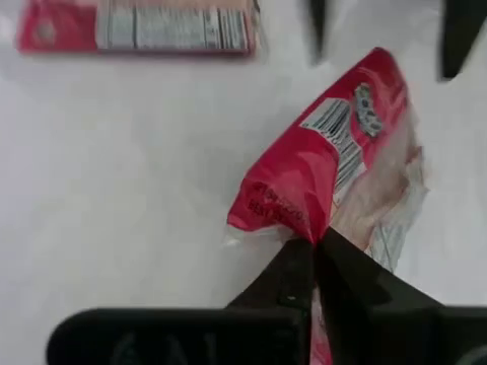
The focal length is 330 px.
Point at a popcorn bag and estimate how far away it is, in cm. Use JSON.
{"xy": [191, 26], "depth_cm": 24.3}
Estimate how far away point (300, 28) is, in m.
0.278
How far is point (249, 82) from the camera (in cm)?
24.2
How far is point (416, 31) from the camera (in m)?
0.300
